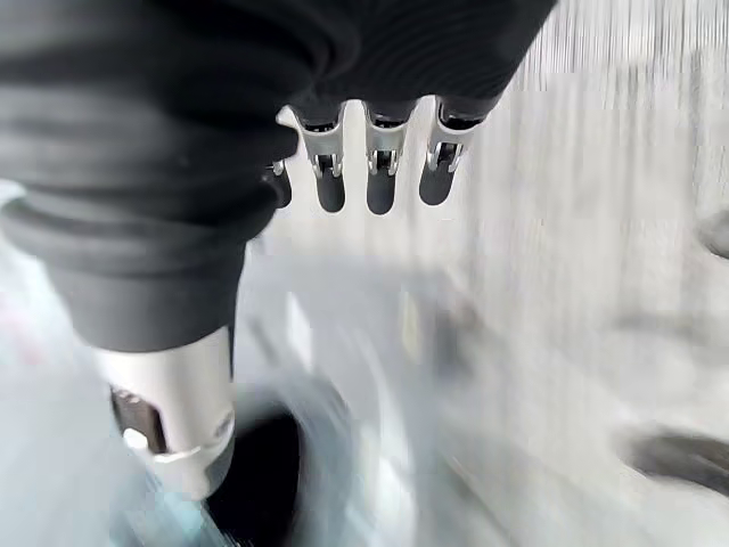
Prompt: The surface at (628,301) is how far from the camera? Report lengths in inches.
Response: 19.8 inches

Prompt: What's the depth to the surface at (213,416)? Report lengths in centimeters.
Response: 7.8 centimeters

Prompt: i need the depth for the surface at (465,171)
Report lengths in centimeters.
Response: 62.9 centimeters

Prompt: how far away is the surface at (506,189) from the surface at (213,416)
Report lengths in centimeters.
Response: 62.6 centimeters

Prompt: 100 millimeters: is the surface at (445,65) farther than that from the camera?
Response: No

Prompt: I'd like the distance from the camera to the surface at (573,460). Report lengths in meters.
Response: 0.538 meters

